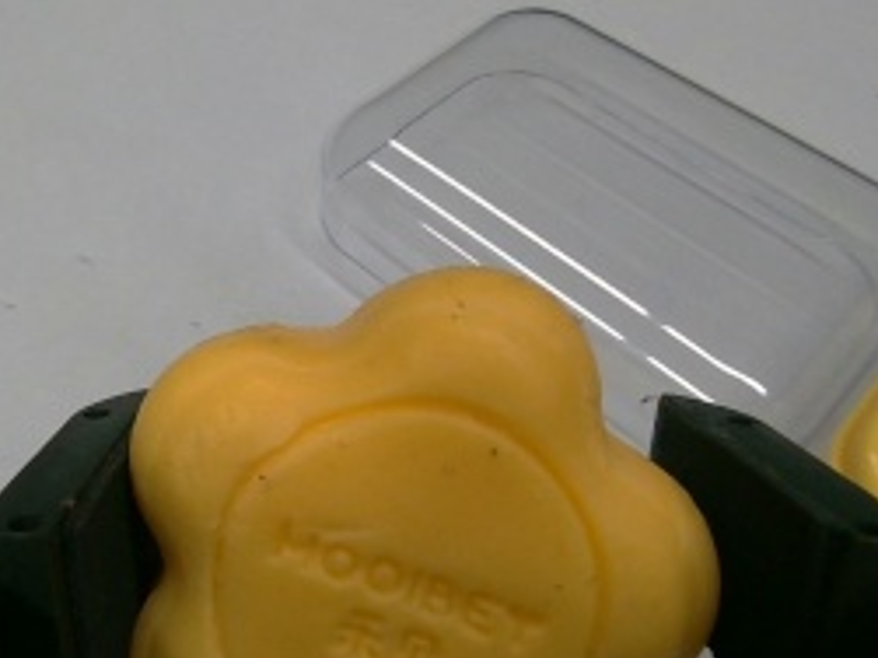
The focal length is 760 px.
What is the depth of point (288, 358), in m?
0.07
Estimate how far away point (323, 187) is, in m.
0.21
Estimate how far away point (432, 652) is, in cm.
7.2
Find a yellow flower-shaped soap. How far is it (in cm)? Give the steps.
Location: (439, 586)
Edge pixels: (164, 548), (713, 556)
Span in pixels = √((713 - 164)² + (556 - 548)²) = 549 px
Physical span ≈ 5.5 cm
Distance = focal length · physical span / span in pixels = 760 · 5.5 / 549 = 7.6 cm
